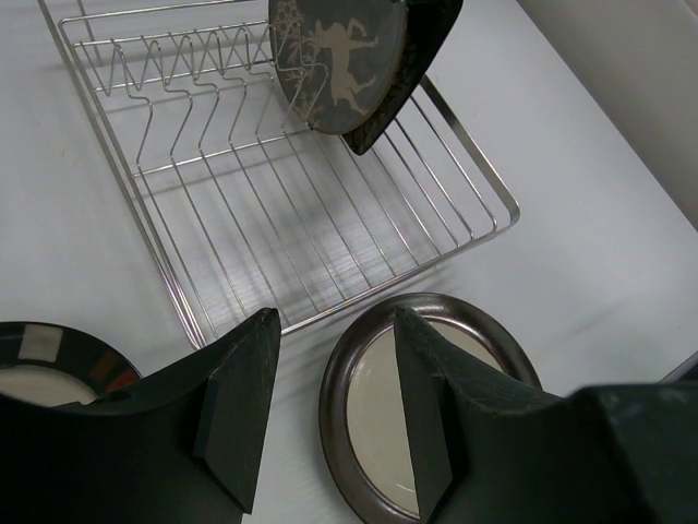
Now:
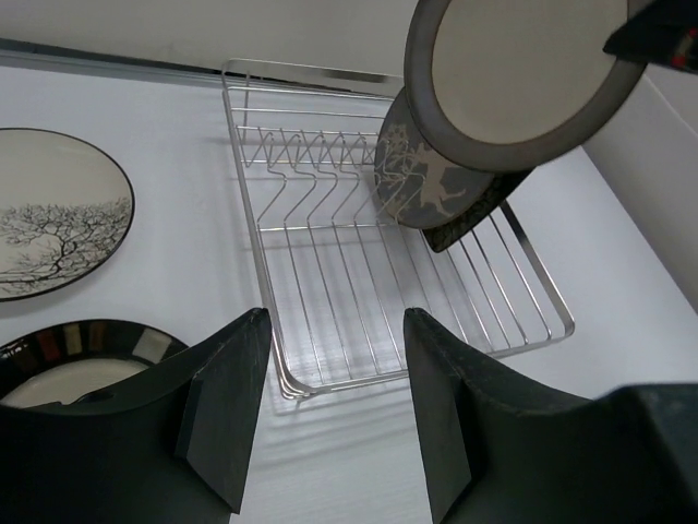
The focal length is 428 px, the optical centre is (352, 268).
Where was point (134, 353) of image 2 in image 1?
[21, 356]
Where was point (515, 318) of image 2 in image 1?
[456, 209]
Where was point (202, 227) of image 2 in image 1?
[68, 184]
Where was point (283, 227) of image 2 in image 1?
[171, 164]
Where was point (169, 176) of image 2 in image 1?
[4, 126]
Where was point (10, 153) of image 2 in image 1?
out of view
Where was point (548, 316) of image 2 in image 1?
[491, 204]
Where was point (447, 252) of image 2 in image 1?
[372, 151]
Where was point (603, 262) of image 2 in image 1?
[541, 127]
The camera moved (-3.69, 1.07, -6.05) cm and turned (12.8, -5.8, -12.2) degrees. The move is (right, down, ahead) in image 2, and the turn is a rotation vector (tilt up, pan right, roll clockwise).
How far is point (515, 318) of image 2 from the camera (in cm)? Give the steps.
In image 1: (456, 209)
Lens distortion: small
Corrected for the turn = (456, 209) rotated by (-12.8, 5.8, 12.2) degrees = (503, 333)
Shift in y = 333 - 318 = 15 px
Pixels from centre = 333 - 268 = 65 px
Depth = (focal length * move down - pixels from centre * move ahead) / shift = (428 * 1.07 - 65 * (-6.05)) / 15 = (457.96 - (-393.25)) / 15 = 851.21 / 15 = 56.7 cm
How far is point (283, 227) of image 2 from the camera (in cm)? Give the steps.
In image 1: (171, 164)
Lens distortion: small
Corrected for the turn = (171, 164) rotated by (-12.8, 5.8, 12.2) degrees = (240, 234)
Shift in x = 240 - 283 = -43 px
Pixels from centre = 240 - 352 = -112 px
Depth = (focal length * move right - pixels from centre * move ahead) / shift = (428 * (-3.69) - (-112) * (-6.05)) / (-43) = (-1579.32 - 677.6) / (-43) = -2256.92 / (-43) = 52.5 cm
